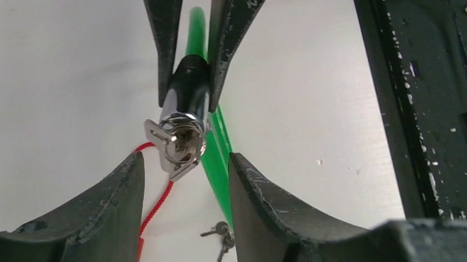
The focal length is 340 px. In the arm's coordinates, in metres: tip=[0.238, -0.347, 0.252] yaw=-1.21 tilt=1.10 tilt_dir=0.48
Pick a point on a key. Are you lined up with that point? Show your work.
Key: at (219, 229)
Spot straight below the gripper: (186, 160)
Gap right in the picture ≈ -0.021 m (as if seen from straight overhead; perspective puts the point's pixel right of the landing spot)
Gap up in the picture ≈ -0.055 m
Picture right, in the arm's axes = (cos(yaw), sin(yaw)) = (cos(-1.21), sin(-1.21)) = (0.353, -0.936)
Picture up, in the arm's axes = (-sin(yaw), cos(yaw)) = (0.936, 0.353)
Move = gap right × picture right + gap up × picture up = -0.021 × (0.353, -0.936) + (-0.055) × (0.936, 0.353) = (-0.059, 0.000) m
New position = tip + move = (0.238, -0.347) + (-0.059, 0.000) = (0.179, -0.347) m
Length of the move = √((-0.059)² + 0.000²) = 0.059 m
Lined up (within 0.02 m)? 0.059 ≥ 0.02, so no
